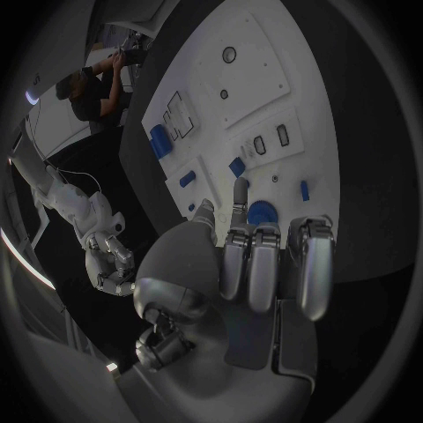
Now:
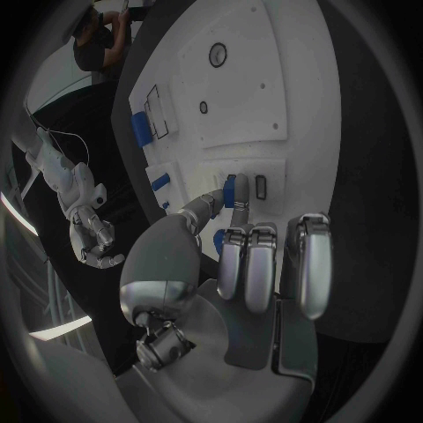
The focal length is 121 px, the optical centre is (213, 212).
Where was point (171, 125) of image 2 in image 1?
[194, 121]
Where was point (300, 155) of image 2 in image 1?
[302, 100]
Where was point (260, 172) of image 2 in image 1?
[279, 122]
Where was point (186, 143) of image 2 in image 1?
[209, 133]
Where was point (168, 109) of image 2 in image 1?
[190, 109]
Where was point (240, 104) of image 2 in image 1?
[252, 81]
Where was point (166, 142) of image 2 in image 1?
[187, 143]
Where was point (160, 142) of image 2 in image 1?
[181, 145]
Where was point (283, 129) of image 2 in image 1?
[286, 85]
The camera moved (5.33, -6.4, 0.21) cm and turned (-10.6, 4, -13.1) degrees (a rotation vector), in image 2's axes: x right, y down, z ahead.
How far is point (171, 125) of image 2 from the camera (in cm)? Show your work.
Match in image 1: (194, 121)
Lens distortion: too large to triangulate
Depth ≈ 16.1 cm
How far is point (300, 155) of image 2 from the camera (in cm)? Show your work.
Match in image 1: (302, 100)
Lens distortion: too large to triangulate
Depth ≈ 9.0 cm
